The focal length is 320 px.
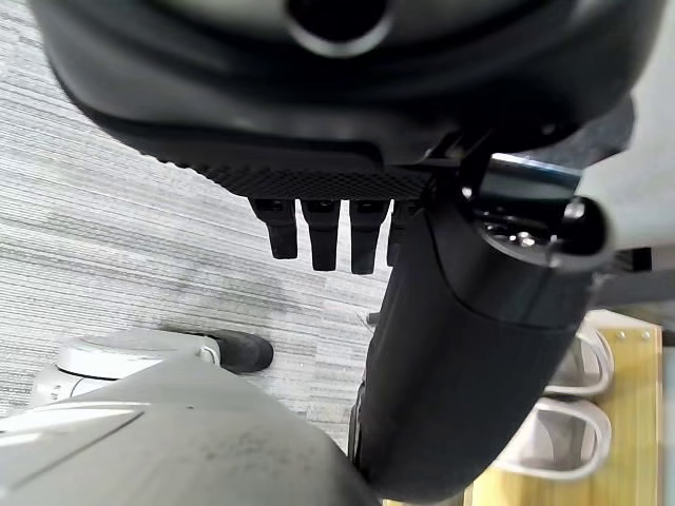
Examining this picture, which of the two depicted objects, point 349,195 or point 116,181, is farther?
point 116,181

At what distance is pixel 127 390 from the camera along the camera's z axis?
0.511 feet

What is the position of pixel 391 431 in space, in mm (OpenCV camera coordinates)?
(8, 36, 70)

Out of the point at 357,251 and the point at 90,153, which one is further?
the point at 90,153

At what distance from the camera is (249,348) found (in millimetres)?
506

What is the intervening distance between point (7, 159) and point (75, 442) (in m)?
0.569

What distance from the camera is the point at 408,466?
72 mm

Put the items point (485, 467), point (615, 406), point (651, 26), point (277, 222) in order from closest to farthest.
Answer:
point (651, 26)
point (485, 467)
point (277, 222)
point (615, 406)

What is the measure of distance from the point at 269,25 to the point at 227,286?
52.8 centimetres

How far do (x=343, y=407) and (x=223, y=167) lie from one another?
1.921 ft

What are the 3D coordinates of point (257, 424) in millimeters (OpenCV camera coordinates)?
(-31, 51, 103)

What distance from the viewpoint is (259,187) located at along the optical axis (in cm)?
8.5

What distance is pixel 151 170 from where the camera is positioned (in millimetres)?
502

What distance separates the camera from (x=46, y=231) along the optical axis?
0.453 meters

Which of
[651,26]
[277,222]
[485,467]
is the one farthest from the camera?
[277,222]

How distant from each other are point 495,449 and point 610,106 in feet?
0.209

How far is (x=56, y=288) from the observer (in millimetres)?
453

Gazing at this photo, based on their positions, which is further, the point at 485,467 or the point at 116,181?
the point at 116,181

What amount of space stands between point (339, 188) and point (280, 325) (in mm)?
500

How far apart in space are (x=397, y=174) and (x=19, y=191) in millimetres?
619

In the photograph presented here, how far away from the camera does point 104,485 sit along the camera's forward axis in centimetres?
7.2

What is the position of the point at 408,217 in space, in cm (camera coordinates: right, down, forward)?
(1.6, -1.4, 9.4)

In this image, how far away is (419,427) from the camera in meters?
0.065
